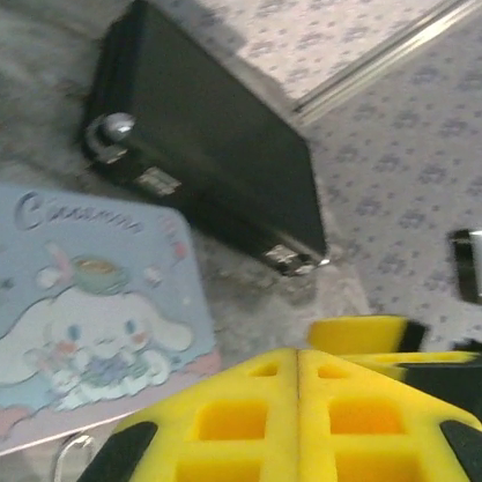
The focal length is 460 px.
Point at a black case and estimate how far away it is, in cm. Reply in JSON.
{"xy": [205, 147], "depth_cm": 42.4}
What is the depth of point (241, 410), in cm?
7.1
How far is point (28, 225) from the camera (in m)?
0.236
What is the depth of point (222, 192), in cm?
42.3
